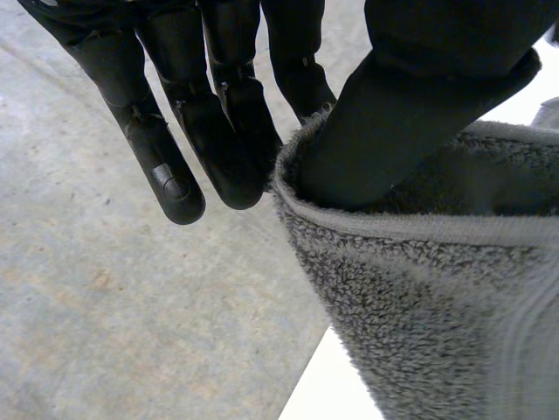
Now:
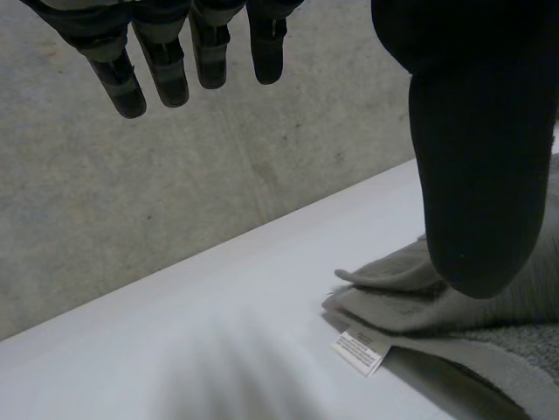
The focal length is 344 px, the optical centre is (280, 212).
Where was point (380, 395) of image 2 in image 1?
out of view
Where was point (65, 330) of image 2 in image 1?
out of view
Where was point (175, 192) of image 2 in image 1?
[265, 315]
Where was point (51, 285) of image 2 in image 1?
out of view
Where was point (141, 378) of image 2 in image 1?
out of view
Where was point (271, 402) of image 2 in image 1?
out of view
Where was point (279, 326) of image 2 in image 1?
out of view
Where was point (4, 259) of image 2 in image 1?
out of view
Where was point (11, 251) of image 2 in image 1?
out of view
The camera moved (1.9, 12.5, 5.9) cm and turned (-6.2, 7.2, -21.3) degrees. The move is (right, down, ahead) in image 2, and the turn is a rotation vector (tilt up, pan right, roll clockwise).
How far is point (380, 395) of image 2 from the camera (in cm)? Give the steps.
Same point in image 1: out of view, so can't triangulate
Depth ≈ 26.6 cm
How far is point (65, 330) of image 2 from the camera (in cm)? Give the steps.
Same point in image 1: out of view, so can't triangulate
Depth ≈ 50.4 cm
